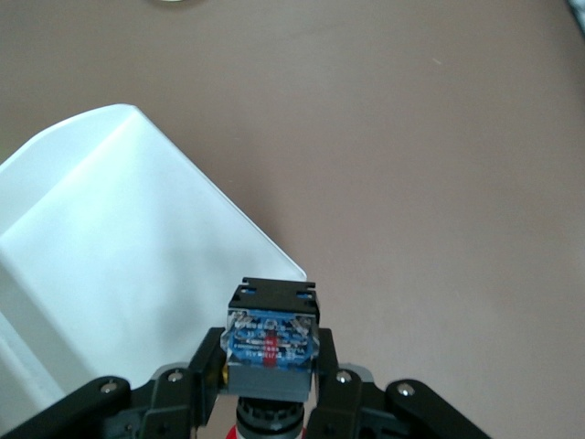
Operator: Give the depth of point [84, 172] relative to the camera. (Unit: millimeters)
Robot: 377 millimeters
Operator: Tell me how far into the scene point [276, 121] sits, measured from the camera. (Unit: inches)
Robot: 20.0 inches
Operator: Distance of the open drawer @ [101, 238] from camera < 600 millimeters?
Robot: yep
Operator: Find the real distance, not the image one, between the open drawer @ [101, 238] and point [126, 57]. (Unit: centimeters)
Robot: 34.1 centimeters
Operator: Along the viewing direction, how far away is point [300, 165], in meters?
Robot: 0.492 meters
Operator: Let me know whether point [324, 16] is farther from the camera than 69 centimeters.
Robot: nope
